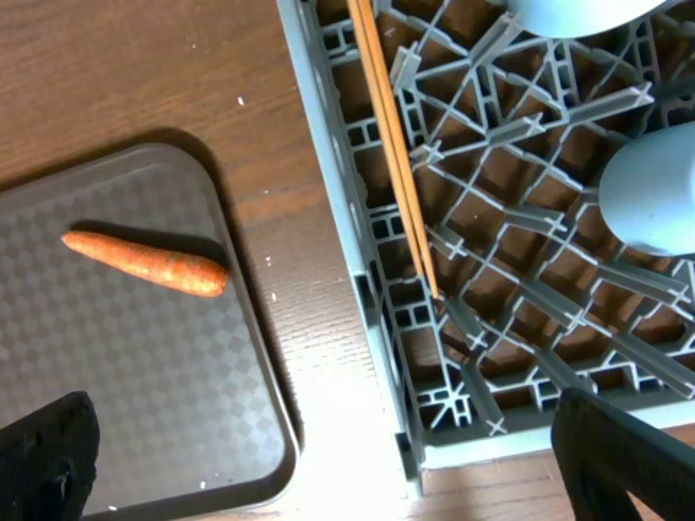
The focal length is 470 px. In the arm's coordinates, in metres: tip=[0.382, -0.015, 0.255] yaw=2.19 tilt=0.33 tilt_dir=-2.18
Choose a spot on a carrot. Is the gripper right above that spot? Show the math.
Carrot: pixel (184, 272)
Where the gripper would land: (349, 286)
Error right in the picture ≈ -0.125 m
Error up in the picture ≈ -0.007 m (measured parallel to the ground, though from here the point appears above the landing spot)
Picture right, in the arm's axes = (cos(yaw), sin(yaw)) = (cos(2.19), sin(2.19)) = (-0.580, 0.814)
Picture up, in the arm's axes = (-sin(yaw), cos(yaw)) = (-0.814, -0.580)
Move = error right · picture right + error up · picture up = -0.125 · (-0.580, 0.814) + (-0.007) · (-0.814, -0.580) = (0.078, -0.098) m
New position = tip + move = (0.382, -0.015) + (0.078, -0.098) = (0.460, -0.113) m
Distance to move = √(0.078² + (-0.098)²) = 0.125 m
Lined up (within 0.02 m)? 0.125 ≥ 0.02, so no
